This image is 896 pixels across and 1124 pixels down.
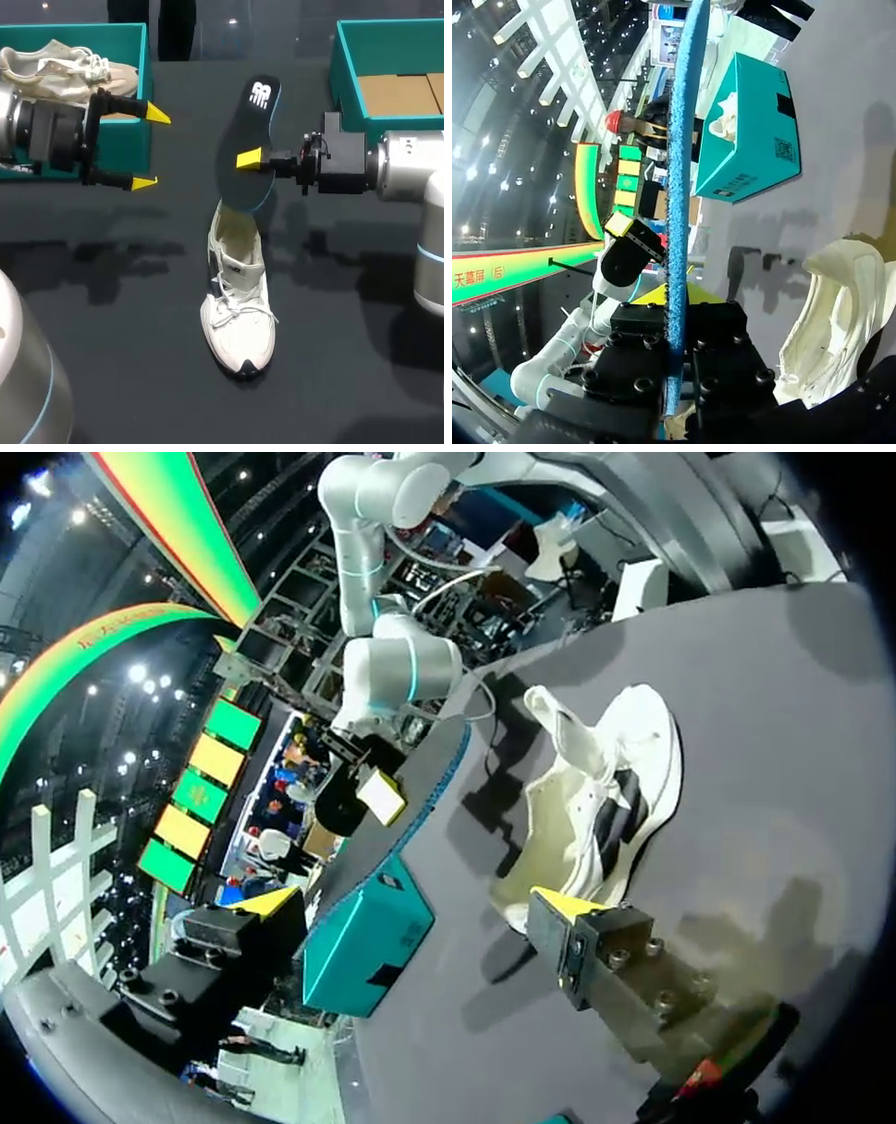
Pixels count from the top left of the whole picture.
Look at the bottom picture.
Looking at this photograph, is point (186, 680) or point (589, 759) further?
point (186, 680)

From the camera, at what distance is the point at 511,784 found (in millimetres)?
517

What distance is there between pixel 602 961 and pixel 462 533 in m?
5.45

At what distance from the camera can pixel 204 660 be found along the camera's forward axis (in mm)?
4482

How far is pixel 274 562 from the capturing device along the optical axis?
12.958 ft

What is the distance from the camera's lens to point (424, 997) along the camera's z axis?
41.8 centimetres

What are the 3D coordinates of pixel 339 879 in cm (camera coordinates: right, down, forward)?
(-8.2, 7.1, 22.1)

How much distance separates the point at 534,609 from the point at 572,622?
3.022 ft

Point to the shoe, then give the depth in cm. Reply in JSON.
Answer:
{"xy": [602, 800], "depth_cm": 23.9}

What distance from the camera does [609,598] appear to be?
1.34 meters

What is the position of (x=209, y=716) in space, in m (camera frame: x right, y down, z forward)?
(-5.175, -1.558, 5.177)

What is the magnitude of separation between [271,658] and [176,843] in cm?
596.0

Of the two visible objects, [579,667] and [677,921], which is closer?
[677,921]

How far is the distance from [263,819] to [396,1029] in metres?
5.66

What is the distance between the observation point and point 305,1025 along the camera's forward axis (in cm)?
205.0

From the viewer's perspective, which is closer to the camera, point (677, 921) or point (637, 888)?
point (677, 921)

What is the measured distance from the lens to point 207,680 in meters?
4.79

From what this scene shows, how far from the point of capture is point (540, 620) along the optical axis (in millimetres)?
2555
